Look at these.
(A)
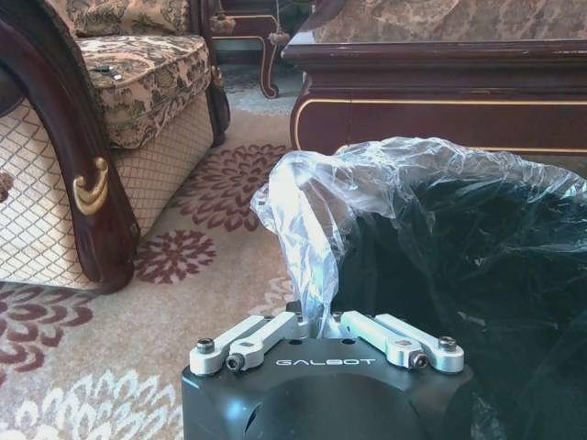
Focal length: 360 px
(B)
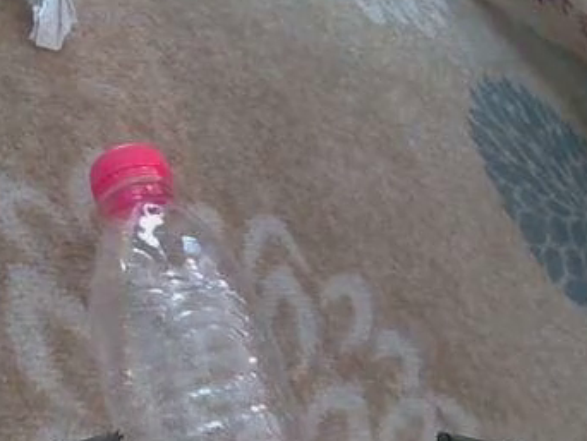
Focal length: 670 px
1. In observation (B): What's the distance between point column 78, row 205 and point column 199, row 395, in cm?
11.7 cm.
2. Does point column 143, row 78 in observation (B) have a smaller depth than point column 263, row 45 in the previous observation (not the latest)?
Yep.
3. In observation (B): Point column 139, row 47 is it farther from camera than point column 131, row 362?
Yep.
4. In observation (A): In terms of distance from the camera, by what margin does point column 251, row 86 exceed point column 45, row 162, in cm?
157.6 cm.
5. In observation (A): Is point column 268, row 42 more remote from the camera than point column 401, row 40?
Yep.
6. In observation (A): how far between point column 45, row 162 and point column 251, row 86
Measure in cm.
175.6 cm.
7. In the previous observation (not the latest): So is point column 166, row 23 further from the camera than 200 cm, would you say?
Nope.
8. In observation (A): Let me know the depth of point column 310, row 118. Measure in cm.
73.7 cm.
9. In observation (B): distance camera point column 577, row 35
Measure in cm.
126.2 cm.
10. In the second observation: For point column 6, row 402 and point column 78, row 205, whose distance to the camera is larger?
Point column 78, row 205.
